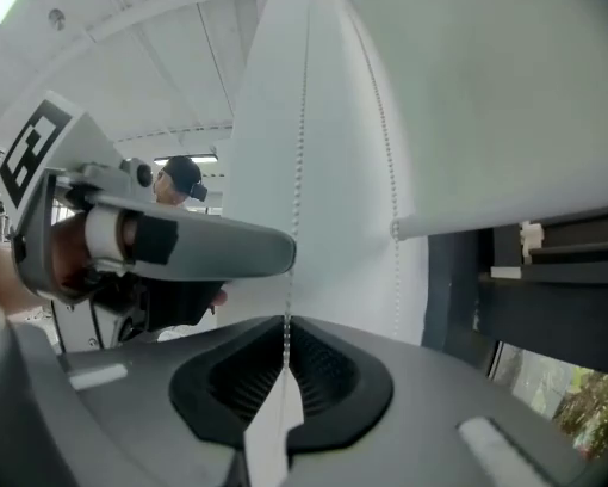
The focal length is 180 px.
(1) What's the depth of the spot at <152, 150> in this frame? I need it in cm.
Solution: About 257.0 cm
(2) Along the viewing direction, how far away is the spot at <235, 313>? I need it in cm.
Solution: About 15.8 cm
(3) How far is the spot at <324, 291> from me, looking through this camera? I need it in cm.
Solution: About 16.8 cm
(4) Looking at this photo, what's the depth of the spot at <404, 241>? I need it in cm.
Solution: About 18.6 cm
